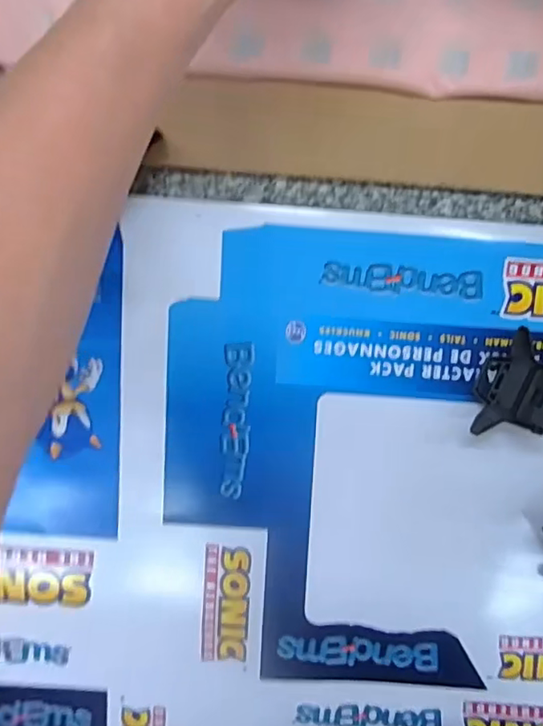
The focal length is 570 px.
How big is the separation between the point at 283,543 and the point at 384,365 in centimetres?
13.3

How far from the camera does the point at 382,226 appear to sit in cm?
35.2

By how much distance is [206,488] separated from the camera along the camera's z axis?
1.224ft

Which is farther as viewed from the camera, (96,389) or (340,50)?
(96,389)

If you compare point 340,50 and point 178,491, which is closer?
point 340,50

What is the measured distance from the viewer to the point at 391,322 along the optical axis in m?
0.36

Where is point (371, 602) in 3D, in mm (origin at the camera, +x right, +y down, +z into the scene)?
(68, 161, 367)

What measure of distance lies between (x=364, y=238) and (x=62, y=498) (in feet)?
0.84

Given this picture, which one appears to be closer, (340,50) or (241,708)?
(340,50)

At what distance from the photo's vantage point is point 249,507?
371 millimetres

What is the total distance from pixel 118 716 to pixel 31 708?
0.190ft

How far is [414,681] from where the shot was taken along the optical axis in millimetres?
364

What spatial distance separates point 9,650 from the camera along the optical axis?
391 millimetres

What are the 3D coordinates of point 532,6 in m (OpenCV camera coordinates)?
(0.152, -0.204, 0.328)

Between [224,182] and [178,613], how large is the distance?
27.7 centimetres

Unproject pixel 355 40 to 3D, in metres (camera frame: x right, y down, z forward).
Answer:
(0.050, -0.182, 0.336)

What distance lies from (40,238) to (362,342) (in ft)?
0.71

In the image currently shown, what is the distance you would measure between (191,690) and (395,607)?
148 millimetres

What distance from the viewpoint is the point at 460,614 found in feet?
1.18

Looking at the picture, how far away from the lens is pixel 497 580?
356 millimetres

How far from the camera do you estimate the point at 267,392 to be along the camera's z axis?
1.203 ft
